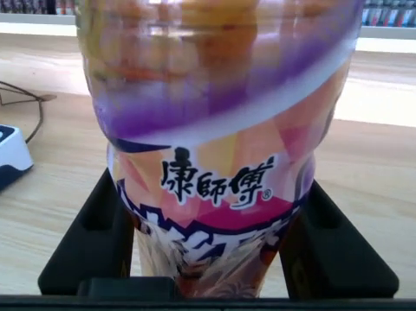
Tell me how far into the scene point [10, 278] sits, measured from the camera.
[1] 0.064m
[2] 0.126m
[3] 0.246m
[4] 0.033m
3
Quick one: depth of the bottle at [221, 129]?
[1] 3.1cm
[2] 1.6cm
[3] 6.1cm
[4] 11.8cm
3
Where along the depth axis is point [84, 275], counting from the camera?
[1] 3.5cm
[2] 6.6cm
2
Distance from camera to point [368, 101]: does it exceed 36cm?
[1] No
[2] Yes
2
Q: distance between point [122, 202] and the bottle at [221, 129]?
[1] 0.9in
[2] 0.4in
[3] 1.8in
3
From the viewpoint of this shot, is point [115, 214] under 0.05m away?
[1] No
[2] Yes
1
